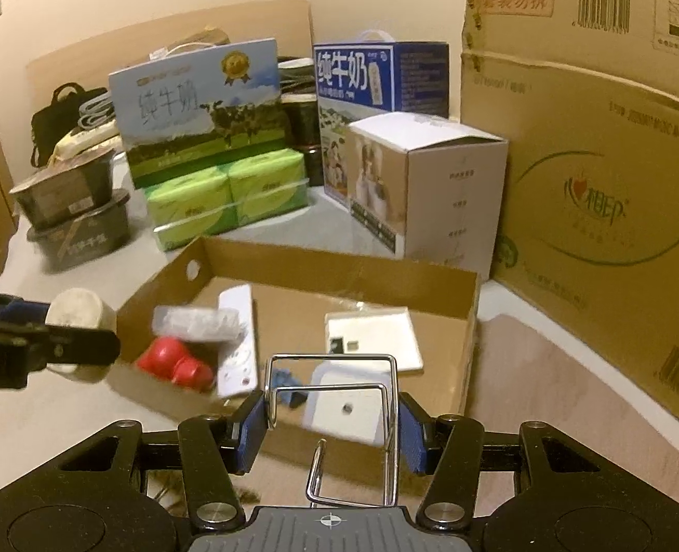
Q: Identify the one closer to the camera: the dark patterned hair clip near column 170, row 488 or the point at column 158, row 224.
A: dark patterned hair clip near column 170, row 488
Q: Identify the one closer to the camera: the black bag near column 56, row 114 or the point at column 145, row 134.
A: point at column 145, row 134
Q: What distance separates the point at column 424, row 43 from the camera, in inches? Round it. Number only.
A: 16
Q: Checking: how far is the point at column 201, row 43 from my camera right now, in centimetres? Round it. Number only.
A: 127
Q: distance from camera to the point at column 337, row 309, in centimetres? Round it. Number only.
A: 43
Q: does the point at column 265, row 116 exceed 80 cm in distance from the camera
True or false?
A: false
